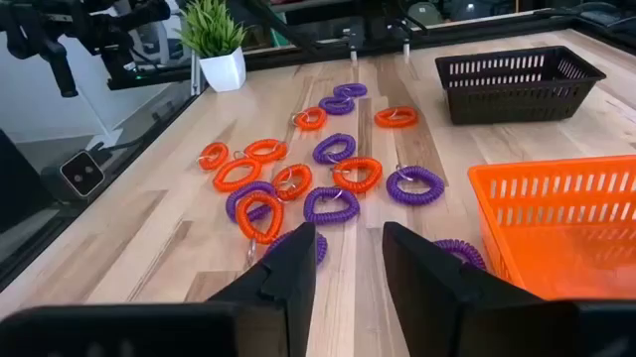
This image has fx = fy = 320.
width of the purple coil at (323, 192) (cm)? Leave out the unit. 5.2
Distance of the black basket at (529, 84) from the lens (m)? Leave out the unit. 0.339
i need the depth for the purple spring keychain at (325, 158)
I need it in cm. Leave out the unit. 37.2
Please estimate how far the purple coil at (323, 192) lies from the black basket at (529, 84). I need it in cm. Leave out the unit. 24.7
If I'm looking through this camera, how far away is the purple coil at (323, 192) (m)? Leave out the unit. 0.319
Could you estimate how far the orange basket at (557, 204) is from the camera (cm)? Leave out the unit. 23.7
